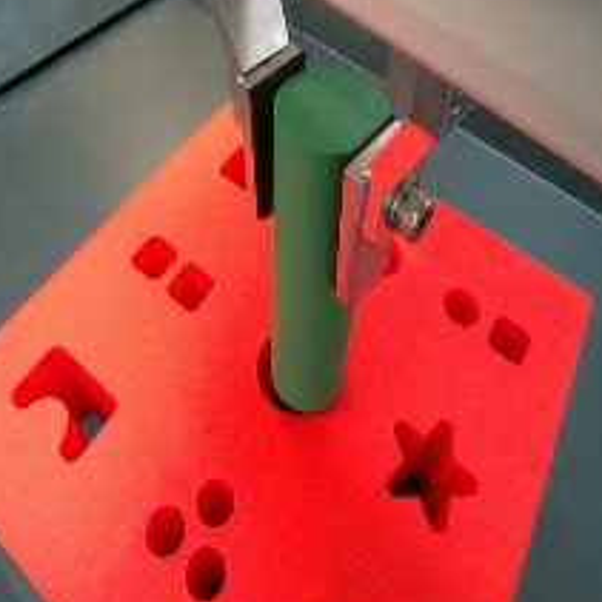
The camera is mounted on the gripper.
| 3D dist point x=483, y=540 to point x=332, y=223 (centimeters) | 11.5 |
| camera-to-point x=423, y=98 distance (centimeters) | 10.3 |
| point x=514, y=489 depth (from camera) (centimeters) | 18.2 |
